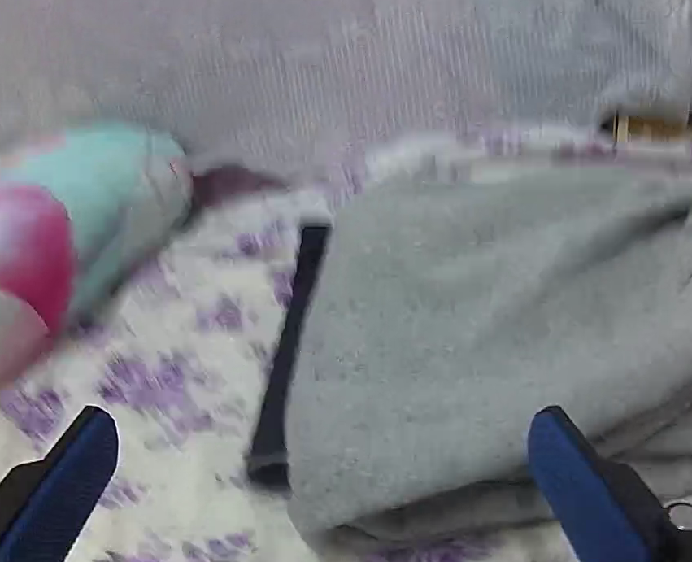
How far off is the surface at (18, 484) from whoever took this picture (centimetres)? 7.2 centimetres from the camera.
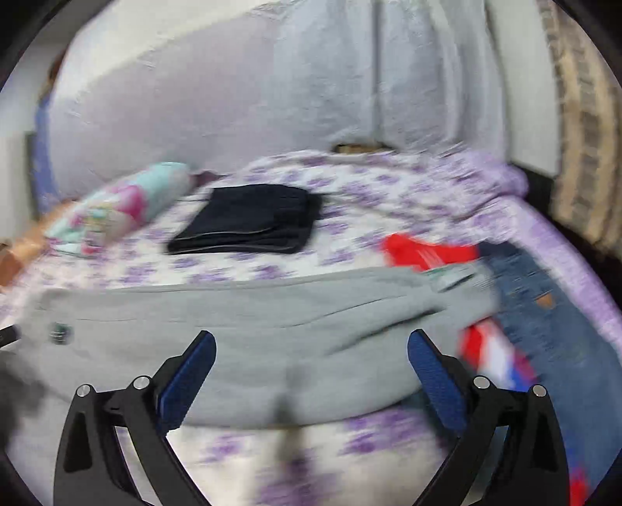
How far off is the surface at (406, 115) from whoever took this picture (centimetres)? 51.5 centimetres from the camera.
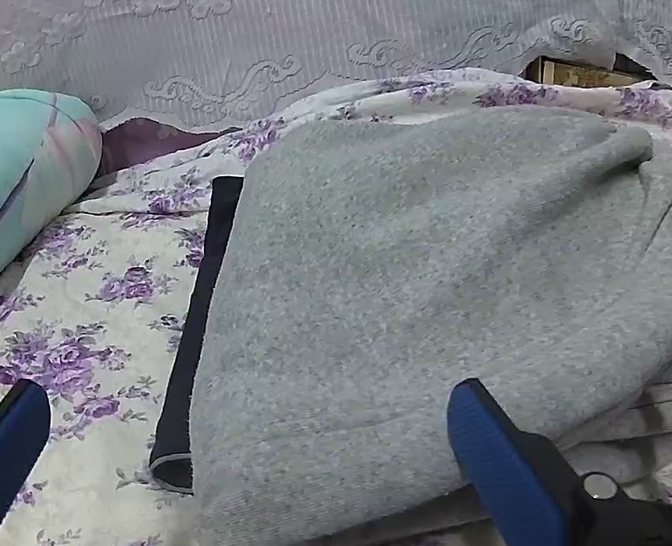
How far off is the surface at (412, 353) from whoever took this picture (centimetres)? 15.8 centimetres from the camera.
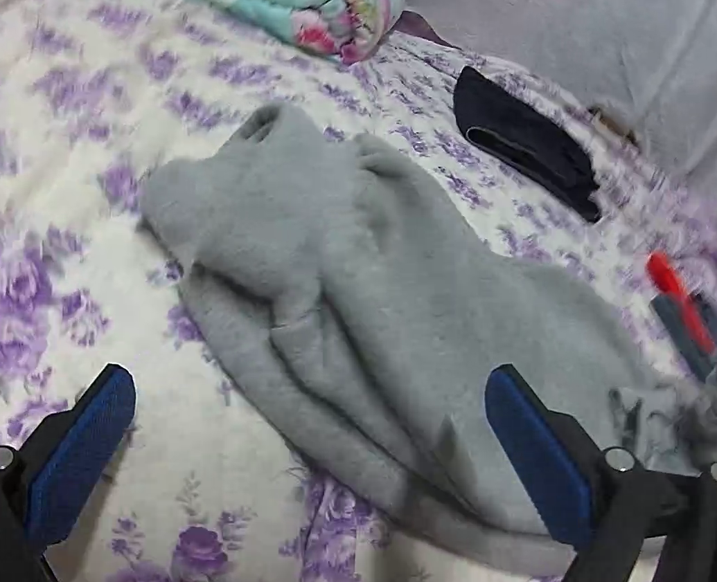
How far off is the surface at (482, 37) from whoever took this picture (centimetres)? 76.8 centimetres from the camera.
